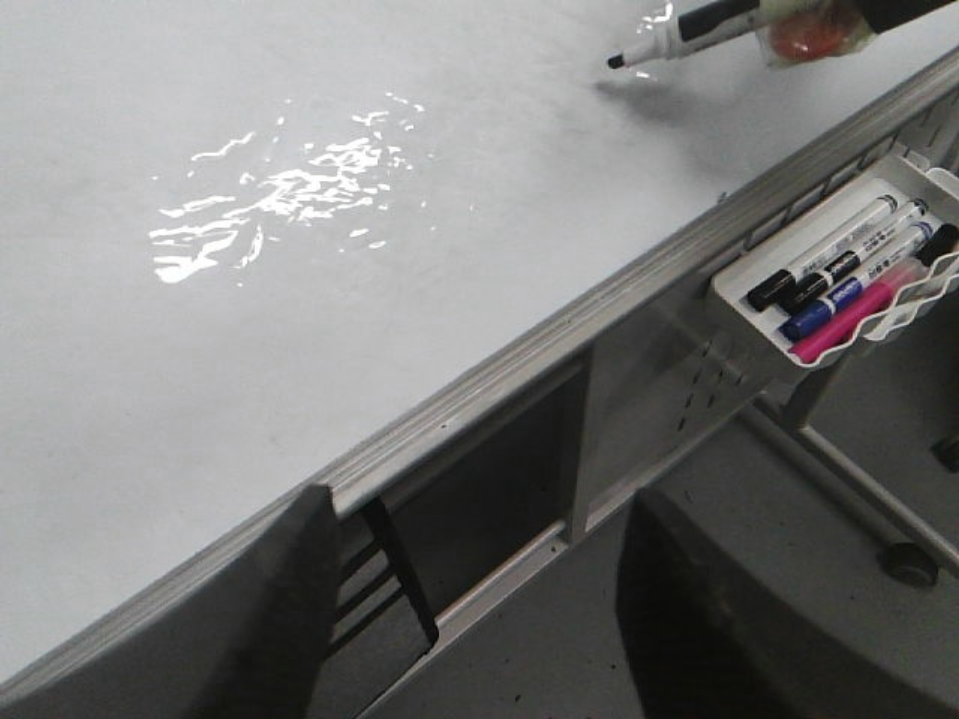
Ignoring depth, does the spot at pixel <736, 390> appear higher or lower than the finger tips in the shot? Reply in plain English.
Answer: In the shot, the spot at pixel <736, 390> appears higher than the finger tips.
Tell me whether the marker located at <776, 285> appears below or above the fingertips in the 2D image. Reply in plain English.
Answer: In the 2D image, the marker located at <776, 285> is above the fingertips.
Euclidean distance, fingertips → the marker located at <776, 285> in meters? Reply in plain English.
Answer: 0.438 m.
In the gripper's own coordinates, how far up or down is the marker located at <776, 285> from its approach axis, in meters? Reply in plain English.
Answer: Move the gripper 0.075 m down.
